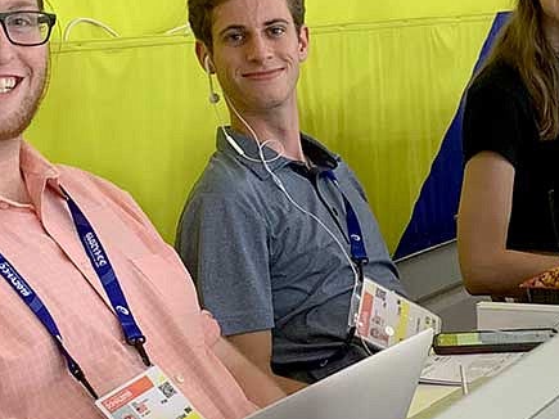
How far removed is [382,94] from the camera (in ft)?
13.9

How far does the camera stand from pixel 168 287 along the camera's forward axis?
226 cm

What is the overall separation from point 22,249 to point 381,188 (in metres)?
2.30

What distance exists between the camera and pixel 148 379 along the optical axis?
1.98 m

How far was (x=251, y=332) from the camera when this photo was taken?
2.53 metres

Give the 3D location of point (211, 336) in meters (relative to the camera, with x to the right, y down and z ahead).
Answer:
(-0.11, 0.20, 2.38)

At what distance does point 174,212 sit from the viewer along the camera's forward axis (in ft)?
11.0

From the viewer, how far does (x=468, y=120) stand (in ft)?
10.4

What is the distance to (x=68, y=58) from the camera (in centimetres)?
301

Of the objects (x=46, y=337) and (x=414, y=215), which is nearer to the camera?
(x=46, y=337)

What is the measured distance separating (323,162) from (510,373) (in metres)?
2.27

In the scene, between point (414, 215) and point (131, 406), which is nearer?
point (131, 406)

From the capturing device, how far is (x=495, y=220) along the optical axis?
302cm

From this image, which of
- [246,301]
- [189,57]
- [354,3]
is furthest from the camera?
[354,3]

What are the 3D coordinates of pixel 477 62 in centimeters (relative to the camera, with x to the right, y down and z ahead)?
(63, -47, 479)

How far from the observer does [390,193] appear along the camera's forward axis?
4284 mm

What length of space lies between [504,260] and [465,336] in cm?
98

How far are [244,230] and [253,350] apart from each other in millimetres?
215

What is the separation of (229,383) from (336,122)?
6.02 ft

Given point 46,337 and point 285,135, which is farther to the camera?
point 285,135

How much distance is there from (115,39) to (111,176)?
0.30 metres

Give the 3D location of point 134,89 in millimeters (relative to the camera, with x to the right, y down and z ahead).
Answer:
(-315, -261, 3180)

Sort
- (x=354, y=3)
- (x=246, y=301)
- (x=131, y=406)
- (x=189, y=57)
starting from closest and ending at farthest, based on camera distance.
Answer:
1. (x=131, y=406)
2. (x=246, y=301)
3. (x=189, y=57)
4. (x=354, y=3)
